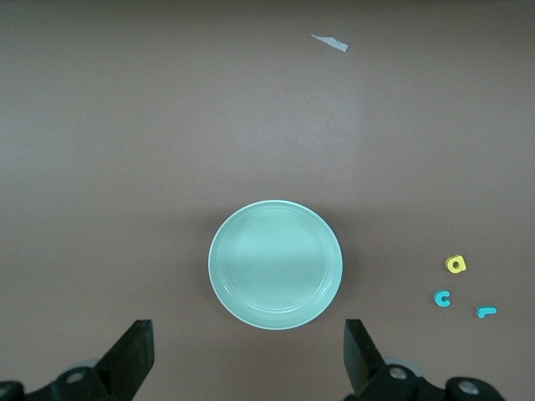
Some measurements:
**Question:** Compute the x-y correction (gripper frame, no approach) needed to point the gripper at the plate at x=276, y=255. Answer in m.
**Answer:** right: 0.019 m / down: 0.045 m

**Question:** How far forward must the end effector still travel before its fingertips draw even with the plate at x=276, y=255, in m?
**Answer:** approx. 0.330 m

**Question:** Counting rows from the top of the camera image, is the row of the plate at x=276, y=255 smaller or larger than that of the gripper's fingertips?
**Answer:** smaller

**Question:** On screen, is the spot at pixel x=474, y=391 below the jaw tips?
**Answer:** yes

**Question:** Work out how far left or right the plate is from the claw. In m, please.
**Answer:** right: 0.019 m

